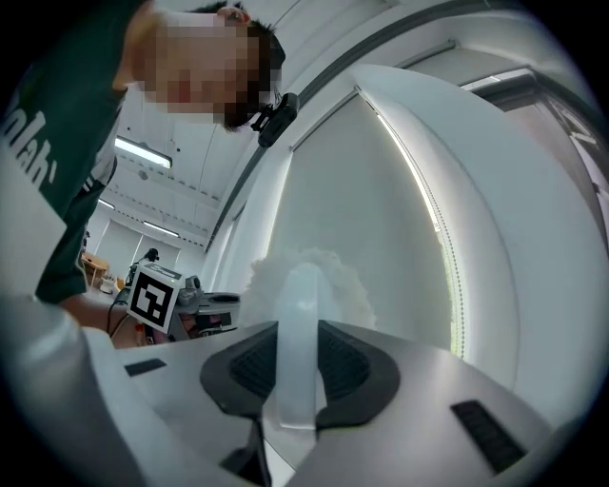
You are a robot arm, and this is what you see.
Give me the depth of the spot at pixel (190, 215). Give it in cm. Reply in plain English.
Relative to the camera, the spot at pixel (190, 215) sits at a depth of 300.7 cm.
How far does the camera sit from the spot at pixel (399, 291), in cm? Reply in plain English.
The range from the camera to the spot at pixel (399, 291) is 23.4 cm.
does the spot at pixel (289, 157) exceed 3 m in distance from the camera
no
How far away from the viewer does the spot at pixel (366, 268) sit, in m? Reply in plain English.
The camera is separated from the spot at pixel (366, 268) by 0.307 m.
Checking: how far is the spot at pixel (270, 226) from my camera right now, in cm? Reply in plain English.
The distance from the camera to the spot at pixel (270, 226) is 84.9 cm.
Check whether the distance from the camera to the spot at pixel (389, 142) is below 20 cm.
no
